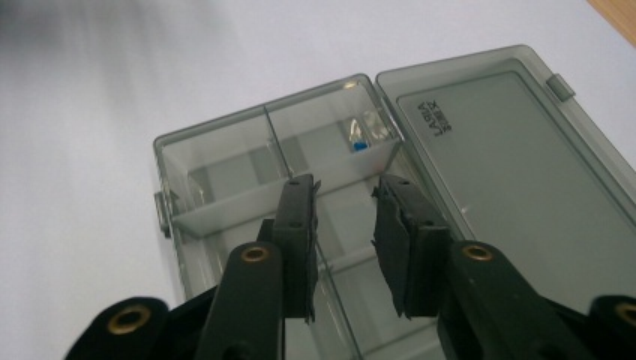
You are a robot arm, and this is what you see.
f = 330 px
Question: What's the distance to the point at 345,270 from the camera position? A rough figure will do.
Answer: The camera sees the point at 345,270 at a depth of 19 centimetres.

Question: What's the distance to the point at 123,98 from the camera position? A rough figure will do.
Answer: The camera sees the point at 123,98 at a depth of 24 centimetres.

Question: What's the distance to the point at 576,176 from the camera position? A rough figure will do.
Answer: The camera sees the point at 576,176 at a depth of 21 centimetres.

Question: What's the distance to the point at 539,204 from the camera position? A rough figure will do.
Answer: The camera sees the point at 539,204 at a depth of 21 centimetres.

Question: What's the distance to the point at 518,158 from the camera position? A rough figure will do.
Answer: The camera sees the point at 518,158 at a depth of 22 centimetres.

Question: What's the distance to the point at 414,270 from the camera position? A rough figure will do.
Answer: The camera sees the point at 414,270 at a depth of 7 centimetres.

